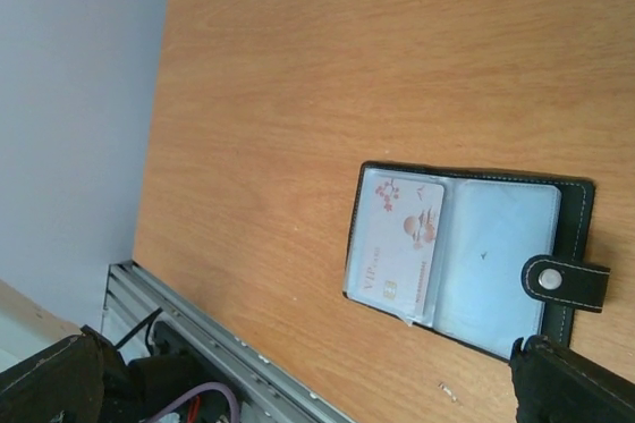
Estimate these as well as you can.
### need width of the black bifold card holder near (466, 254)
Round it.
About 10 cm

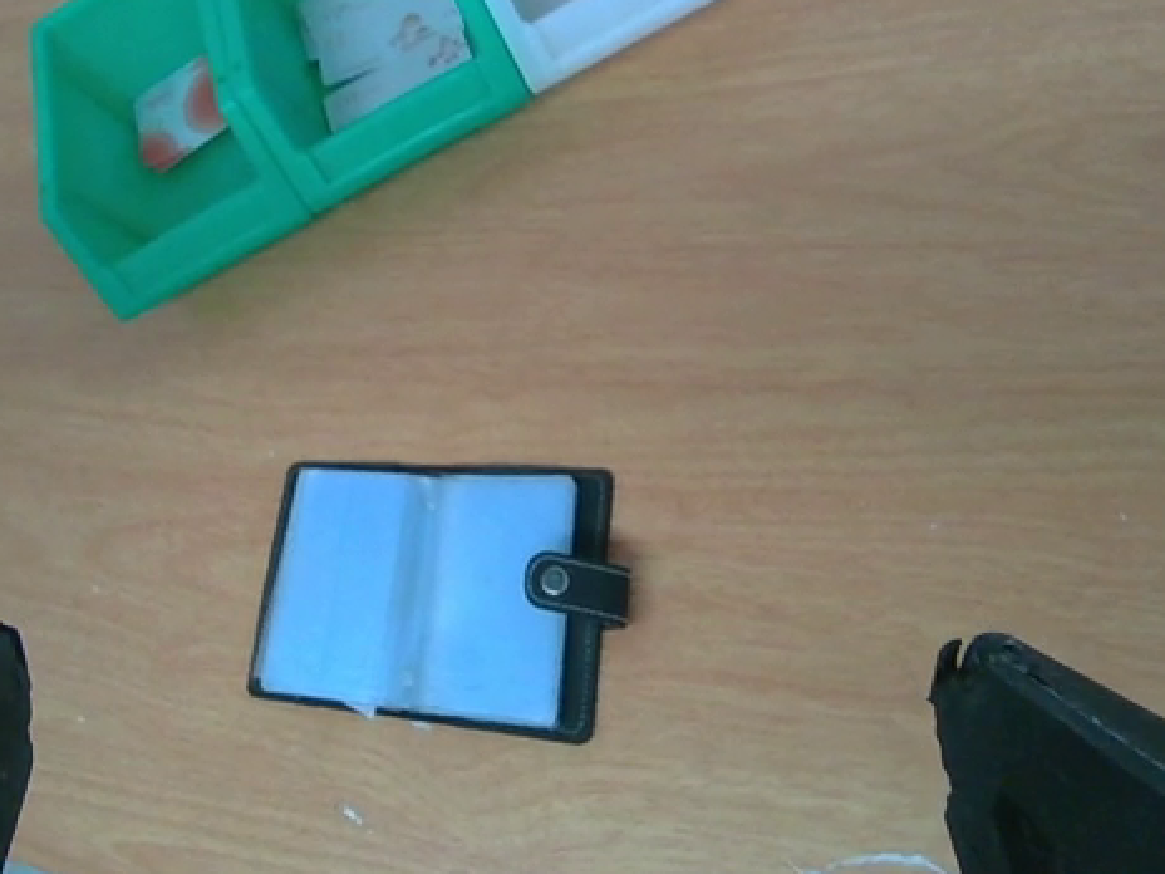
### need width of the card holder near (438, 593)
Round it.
About 10 cm

